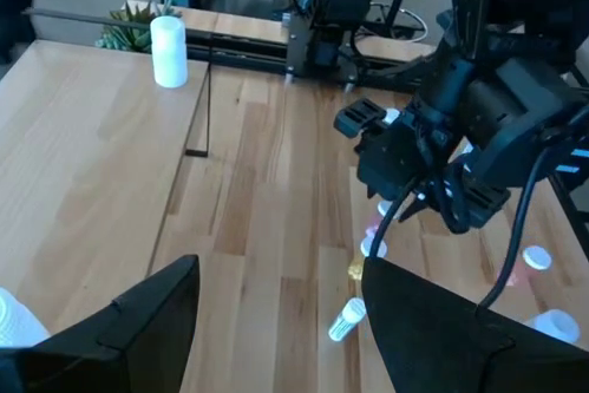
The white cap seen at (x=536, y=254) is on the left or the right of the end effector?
For the white cap seen at (x=536, y=254), it's right.

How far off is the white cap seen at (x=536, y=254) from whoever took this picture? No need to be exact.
Around 16 inches.

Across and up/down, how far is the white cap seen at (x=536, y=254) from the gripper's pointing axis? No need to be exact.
It's 12 inches to the right and 5 inches down in the gripper's frame.

